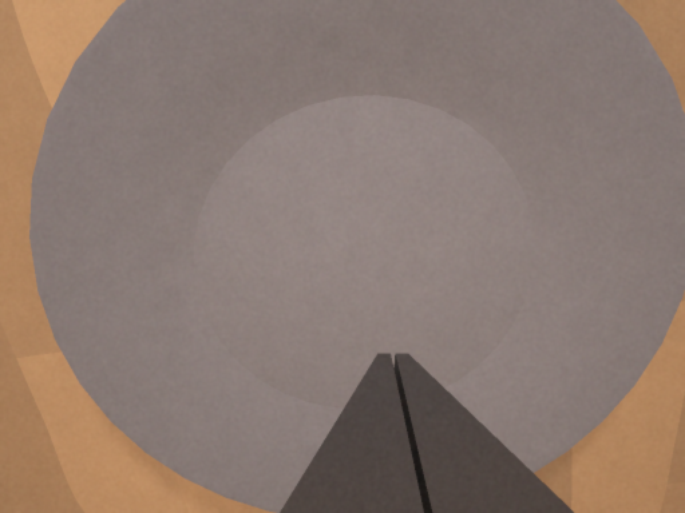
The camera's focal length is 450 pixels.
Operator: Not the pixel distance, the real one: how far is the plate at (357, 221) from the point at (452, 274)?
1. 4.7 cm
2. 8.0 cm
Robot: 1
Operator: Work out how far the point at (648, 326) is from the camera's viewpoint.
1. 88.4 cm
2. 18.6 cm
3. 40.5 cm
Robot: 2
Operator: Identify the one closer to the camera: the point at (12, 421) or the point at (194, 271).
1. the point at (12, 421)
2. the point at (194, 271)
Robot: 2
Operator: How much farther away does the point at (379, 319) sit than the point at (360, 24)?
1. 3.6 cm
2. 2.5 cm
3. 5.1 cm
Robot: 3
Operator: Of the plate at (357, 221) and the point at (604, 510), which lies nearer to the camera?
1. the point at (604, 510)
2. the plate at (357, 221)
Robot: 2
